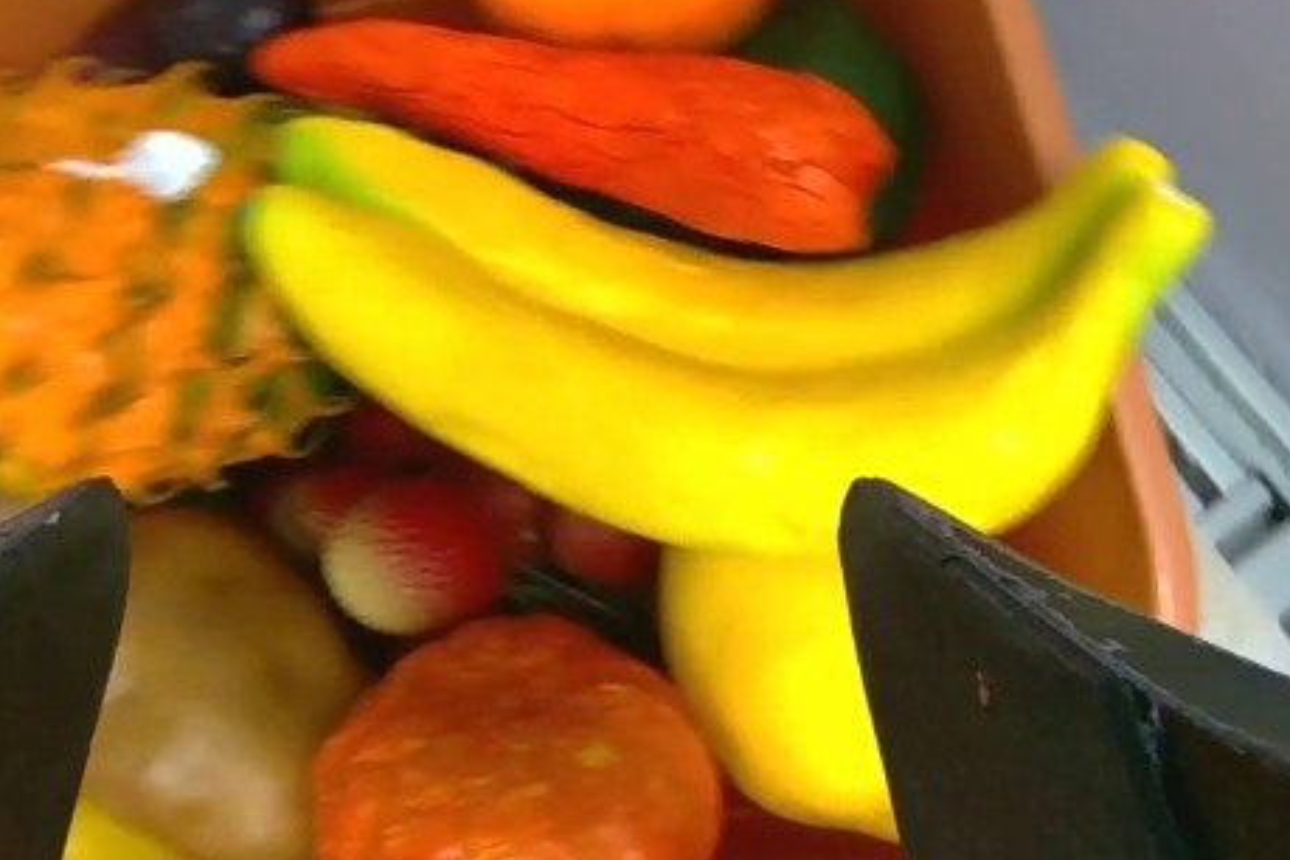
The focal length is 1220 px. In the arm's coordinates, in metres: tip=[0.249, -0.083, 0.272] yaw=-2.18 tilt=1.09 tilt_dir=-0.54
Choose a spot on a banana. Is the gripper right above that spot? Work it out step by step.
Banana: at (734, 313)
Where the gripper would land: (567, 542)
Offset right in the picture ≈ 0.038 m
Offset up in the picture ≈ 0.042 m
Picture right, in the arm's axes = (cos(yaw), sin(yaw)) = (cos(-2.18), sin(-2.18)) = (-0.572, -0.820)
Picture up, in the arm's axes = (-sin(yaw), cos(yaw)) = (0.820, -0.572)
Move = offset right · picture right + offset up · picture up = 0.038 · (-0.572, -0.820) + 0.042 · (0.820, -0.572) = (0.013, -0.055) m
Goal = tip + move = (0.249, -0.083) + (0.013, -0.055) = (0.262, -0.138) m
Distance to move = √(0.013² + (-0.055)²) = 0.057 m
Lined up (within 0.02 m)? 0.057 ≥ 0.02, so no
